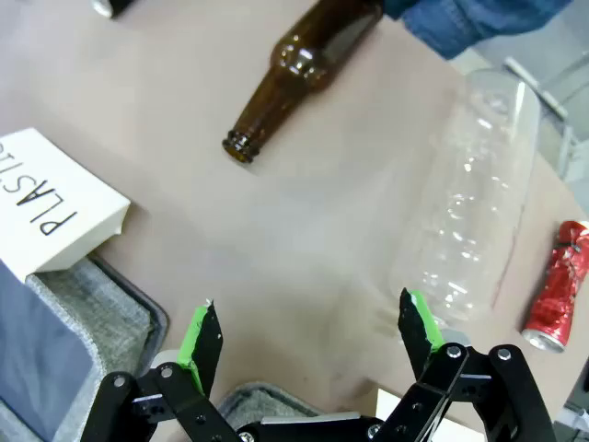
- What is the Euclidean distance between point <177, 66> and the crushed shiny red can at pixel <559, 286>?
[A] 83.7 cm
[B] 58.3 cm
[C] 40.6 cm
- [C]
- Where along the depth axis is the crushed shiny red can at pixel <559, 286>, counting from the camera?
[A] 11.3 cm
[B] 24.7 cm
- [B]
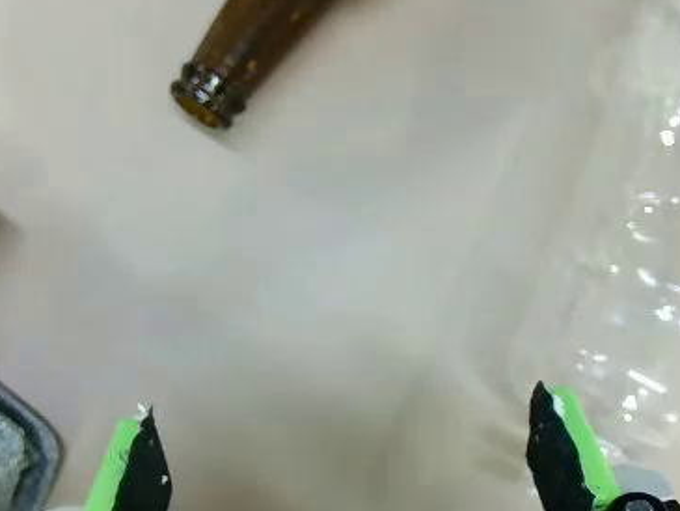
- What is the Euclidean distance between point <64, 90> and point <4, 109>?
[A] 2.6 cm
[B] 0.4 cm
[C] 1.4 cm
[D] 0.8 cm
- [A]
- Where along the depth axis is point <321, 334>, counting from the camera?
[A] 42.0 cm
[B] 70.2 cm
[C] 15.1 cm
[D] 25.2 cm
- [D]
